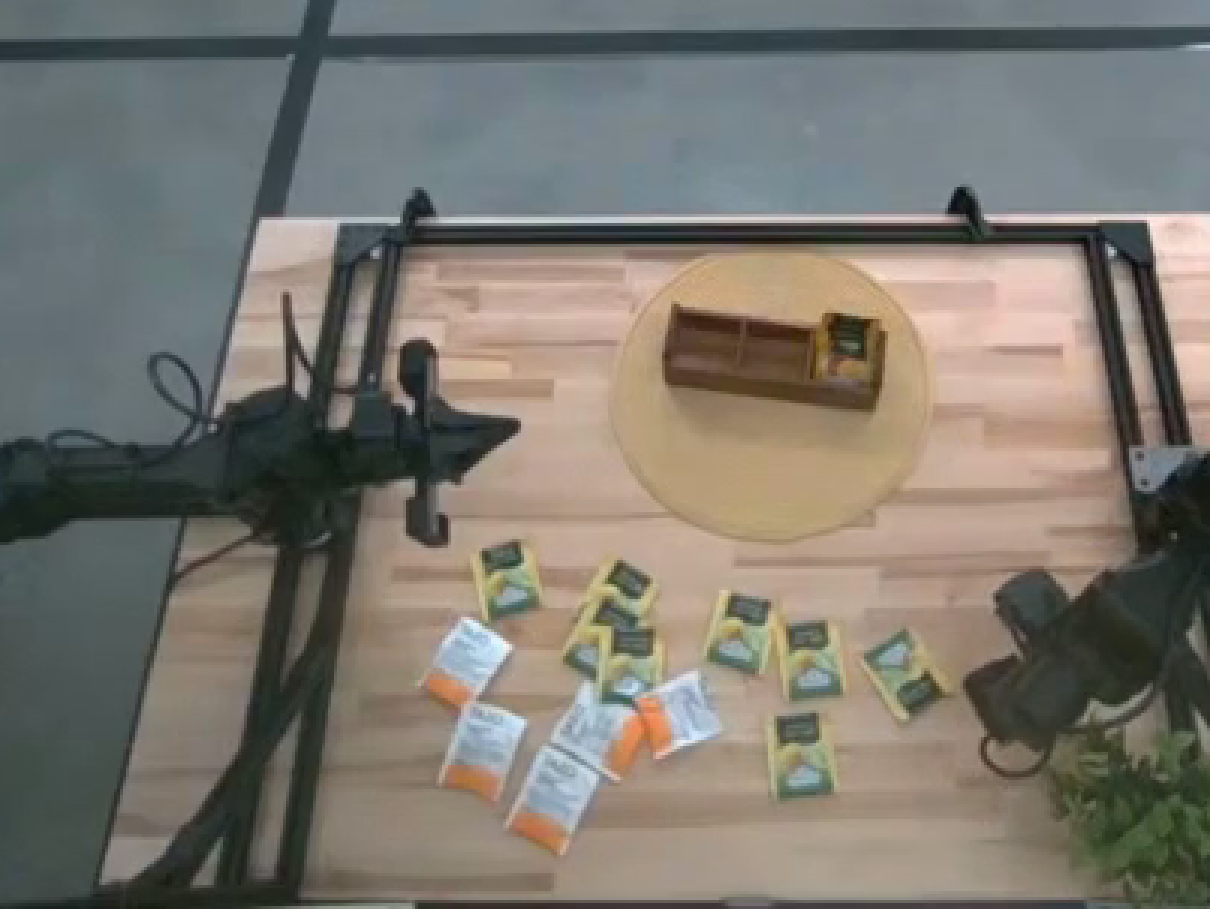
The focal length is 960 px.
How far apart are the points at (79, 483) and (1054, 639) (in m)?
0.834
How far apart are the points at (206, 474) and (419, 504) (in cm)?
20.3
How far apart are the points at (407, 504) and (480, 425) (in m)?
0.092
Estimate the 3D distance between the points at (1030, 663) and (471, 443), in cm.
50.8
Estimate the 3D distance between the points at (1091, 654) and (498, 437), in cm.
52.5
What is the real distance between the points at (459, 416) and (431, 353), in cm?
7.6
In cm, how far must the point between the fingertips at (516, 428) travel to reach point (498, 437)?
1.8
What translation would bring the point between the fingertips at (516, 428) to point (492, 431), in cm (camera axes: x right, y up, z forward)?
-2.0, -0.2, -0.8
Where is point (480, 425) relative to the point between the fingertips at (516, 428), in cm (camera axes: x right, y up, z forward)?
-3.1, 0.3, -0.7
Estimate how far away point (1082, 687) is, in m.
0.756
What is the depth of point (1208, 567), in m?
0.691
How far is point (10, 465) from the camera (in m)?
0.829
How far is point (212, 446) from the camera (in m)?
0.857
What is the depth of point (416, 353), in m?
0.869
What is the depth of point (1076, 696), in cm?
75.3
